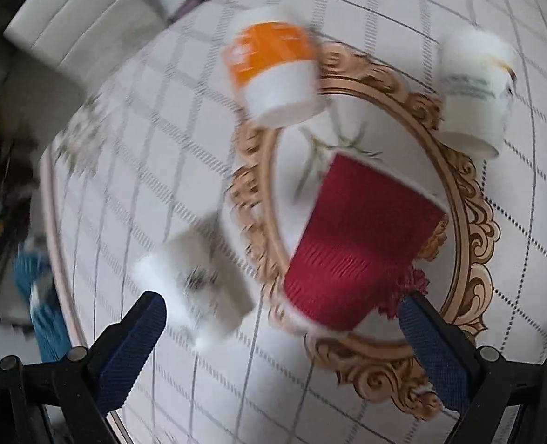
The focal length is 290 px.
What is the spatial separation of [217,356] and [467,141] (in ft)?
0.986

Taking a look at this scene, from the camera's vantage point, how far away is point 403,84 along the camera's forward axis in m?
0.215

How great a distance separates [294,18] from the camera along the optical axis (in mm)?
247

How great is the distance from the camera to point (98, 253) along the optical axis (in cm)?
32.0

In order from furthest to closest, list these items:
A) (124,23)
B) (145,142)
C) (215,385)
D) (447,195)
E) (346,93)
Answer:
(124,23) → (145,142) → (215,385) → (346,93) → (447,195)

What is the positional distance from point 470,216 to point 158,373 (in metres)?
0.364

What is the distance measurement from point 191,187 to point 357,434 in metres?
0.302

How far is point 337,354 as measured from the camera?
0.228 metres

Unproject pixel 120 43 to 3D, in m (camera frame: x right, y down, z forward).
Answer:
(-0.526, -0.594, 0.724)

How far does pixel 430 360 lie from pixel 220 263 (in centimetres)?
20.9

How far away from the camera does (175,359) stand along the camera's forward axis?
0.279m

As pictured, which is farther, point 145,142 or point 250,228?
point 145,142

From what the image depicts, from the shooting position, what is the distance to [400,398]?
20.7 centimetres

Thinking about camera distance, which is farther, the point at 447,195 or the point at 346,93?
the point at 346,93

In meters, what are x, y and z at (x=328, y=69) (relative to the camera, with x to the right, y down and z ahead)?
(0.051, -0.143, 0.236)

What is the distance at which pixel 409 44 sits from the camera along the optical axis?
21.3cm

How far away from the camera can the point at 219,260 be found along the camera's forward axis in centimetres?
26.2
